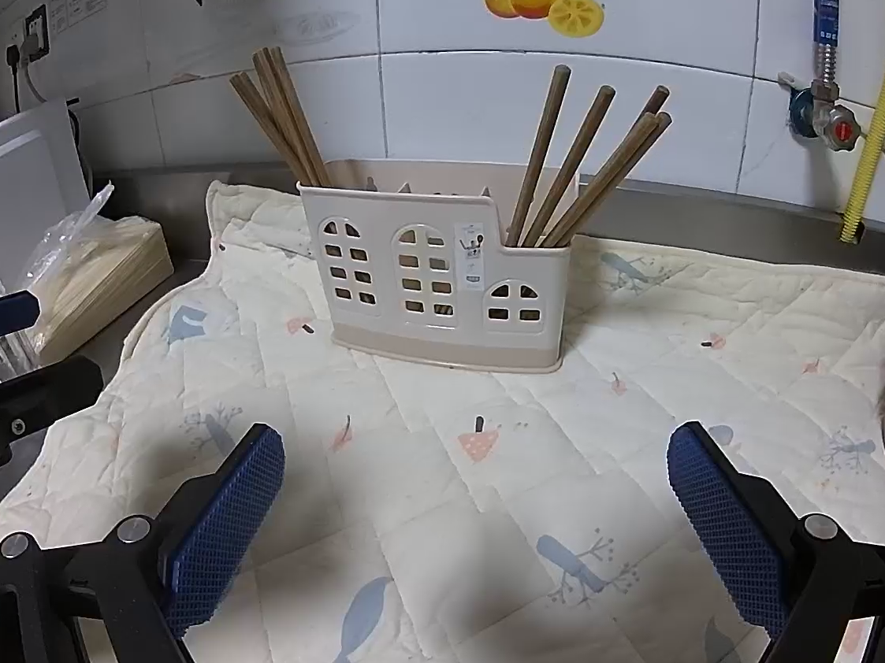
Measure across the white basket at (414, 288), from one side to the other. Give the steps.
Physical span ≈ 15.4 cm
Edges: (429, 361), (436, 161)
Apparent span = √((436 - 429)² + (361 - 161)²) = 200 px
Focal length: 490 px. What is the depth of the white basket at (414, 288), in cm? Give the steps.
Depth = focal length × physical span / apparent span = 490 × 15.4 / 200 = 37.7 cm
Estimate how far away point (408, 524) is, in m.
0.26
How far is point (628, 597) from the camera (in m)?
0.21
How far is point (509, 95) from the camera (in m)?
0.40
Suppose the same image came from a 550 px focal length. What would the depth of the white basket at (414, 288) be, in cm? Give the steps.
Depth = focal length × physical span / apparent span = 550 × 15.4 / 200 = 42.4 cm
